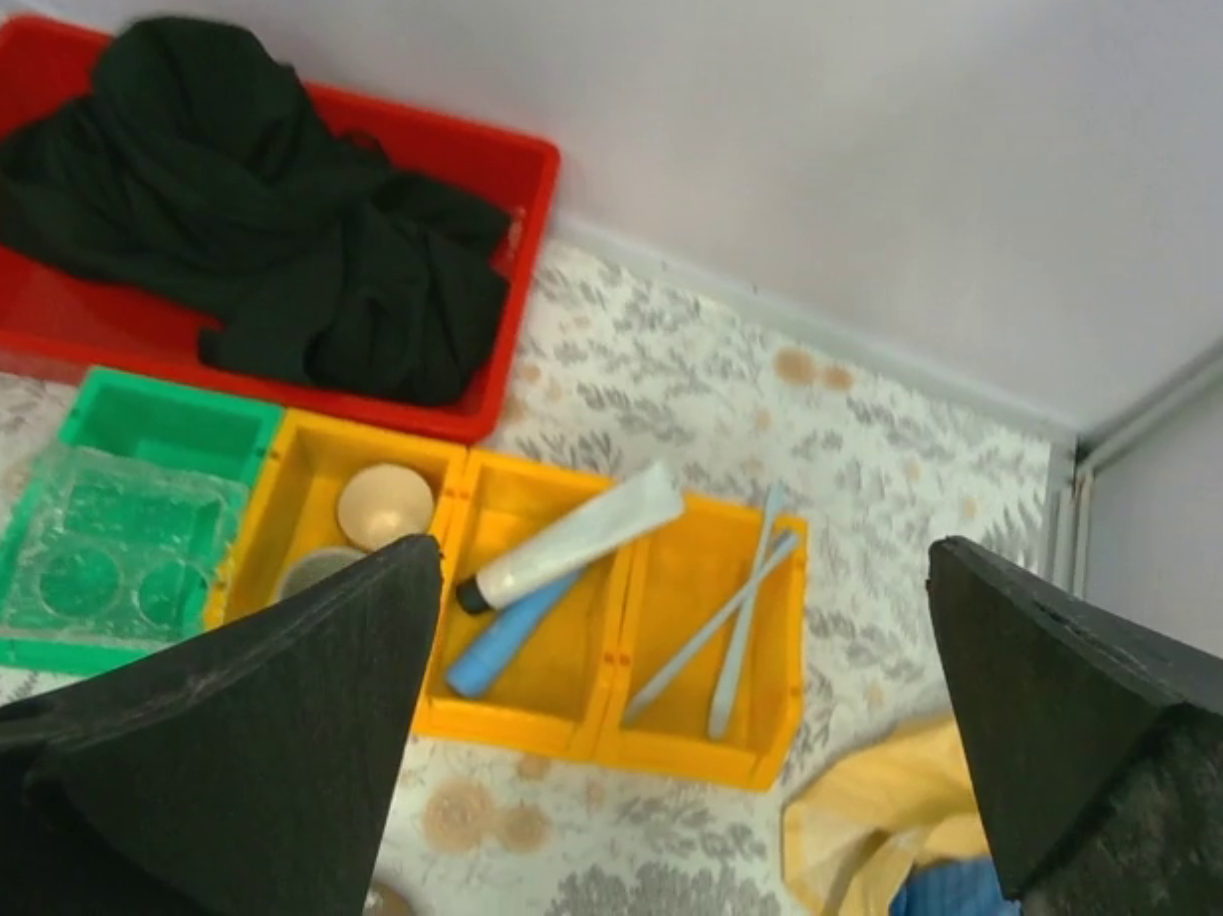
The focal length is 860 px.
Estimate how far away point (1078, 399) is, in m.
0.79
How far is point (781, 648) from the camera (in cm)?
57.3
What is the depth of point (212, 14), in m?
0.72
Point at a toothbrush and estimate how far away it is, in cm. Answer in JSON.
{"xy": [724, 701], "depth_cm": 59.1}
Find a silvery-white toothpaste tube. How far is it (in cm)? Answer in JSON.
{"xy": [640, 502], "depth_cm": 56.6}
